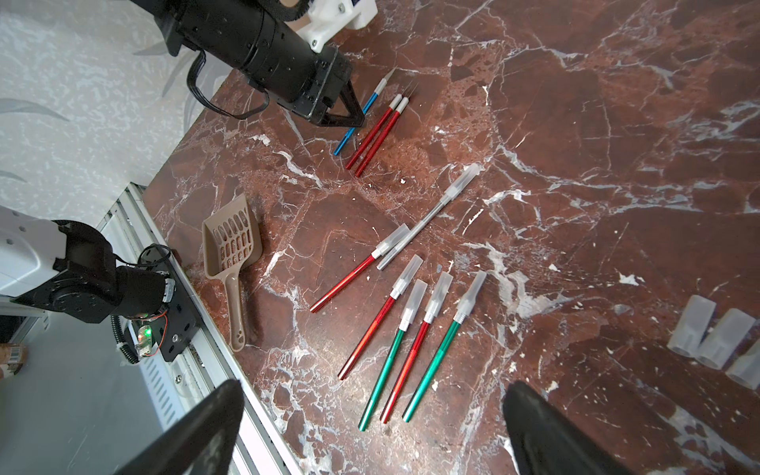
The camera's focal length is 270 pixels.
<question>How far ahead of your fingertips is the blue handle at (373,97), counting only the way the gripper faces?
a) 352 mm
b) 512 mm</question>
<answer>a)</answer>
<question>the move, not forward, that aims the claw at the blue handle at (373,97)?
a) 0 mm to the right, 86 mm down
b) 0 mm to the right, 86 mm up</question>
<answer>b)</answer>
